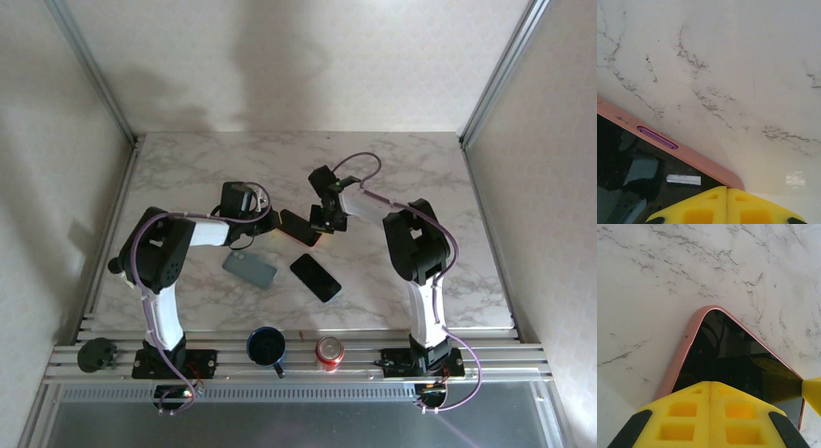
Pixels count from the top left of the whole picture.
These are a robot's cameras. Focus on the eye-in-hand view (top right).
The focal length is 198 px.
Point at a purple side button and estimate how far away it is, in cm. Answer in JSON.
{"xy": [657, 137], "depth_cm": 8.9}
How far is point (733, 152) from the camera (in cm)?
9.0
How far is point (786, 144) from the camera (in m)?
0.084
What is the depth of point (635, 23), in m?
0.079
